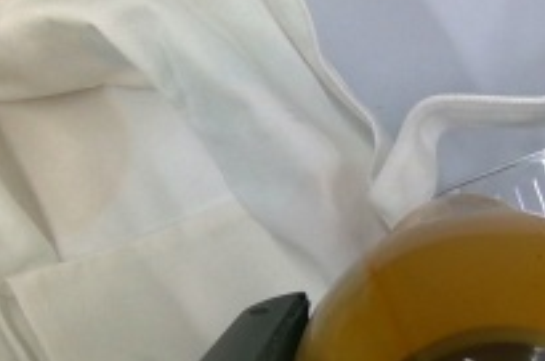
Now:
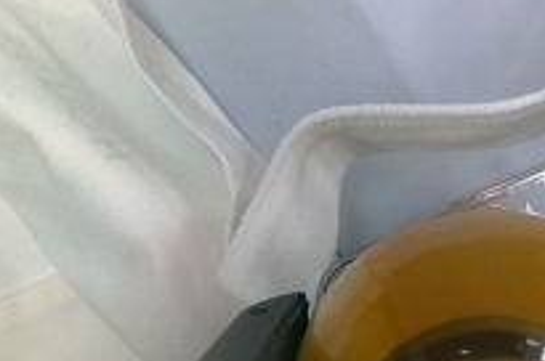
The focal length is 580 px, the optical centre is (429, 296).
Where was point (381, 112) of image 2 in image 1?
[469, 100]
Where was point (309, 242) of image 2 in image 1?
[423, 179]
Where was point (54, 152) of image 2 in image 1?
[260, 116]
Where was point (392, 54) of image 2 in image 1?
[464, 61]
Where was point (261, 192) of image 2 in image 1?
[397, 145]
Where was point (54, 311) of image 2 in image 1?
[206, 236]
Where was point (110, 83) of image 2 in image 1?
[285, 73]
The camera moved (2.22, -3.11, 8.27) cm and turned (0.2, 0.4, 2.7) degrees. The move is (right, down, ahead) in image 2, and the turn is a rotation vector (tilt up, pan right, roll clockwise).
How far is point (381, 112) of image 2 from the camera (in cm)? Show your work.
In image 1: (469, 100)
Lens distortion: small
Without the rotation = (469, 100) rotated by (-0.2, -0.4, -2.7) degrees = (456, 101)
Shift in x = 456 - 381 = 75 px
Pixels from centre = 456 - 429 = 27 px
Depth = (focal length * move right - pixels from centre * move ahead) / shift = (580 * 2.22 - 27 * 8.27) / 75 = (1287.6 - 223.29) / 75 = 1064.31 / 75 = 14.2 cm
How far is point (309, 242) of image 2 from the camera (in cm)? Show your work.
In image 1: (423, 179)
Lens distortion: small
Without the rotation = (423, 179) rotated by (-0.2, -0.4, -2.7) degrees = (414, 182)
Shift in x = 414 - 309 = 105 px
Pixels from centre = 414 - 429 = -15 px
Depth = (focal length * move right - pixels from centre * move ahead) / shift = (580 * 2.22 - (-15) * 8.27) / 105 = (1287.6 - (-124.05)) / 105 = 1411.65 / 105 = 13.4 cm
